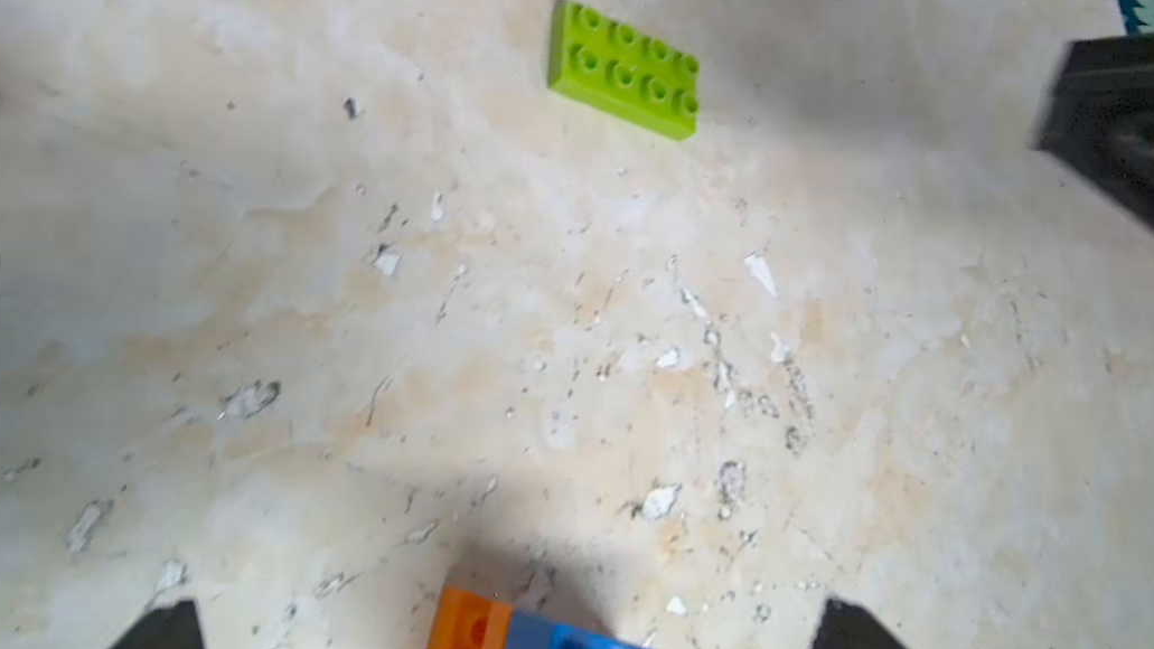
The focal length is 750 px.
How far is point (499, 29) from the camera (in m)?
0.267
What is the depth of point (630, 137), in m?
0.288
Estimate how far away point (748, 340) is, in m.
0.295
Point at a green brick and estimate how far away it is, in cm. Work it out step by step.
Pixel: (619, 71)
Endpoints: (552, 41), (697, 100)
Size in pixels = sqrt((697 - 552)^2 + (100 - 41)^2) = 157 px
True size ≈ 6.1 cm
Distance = focal length * true size / size in pixels = 750 * 6.1 / 157 = 29.1 cm
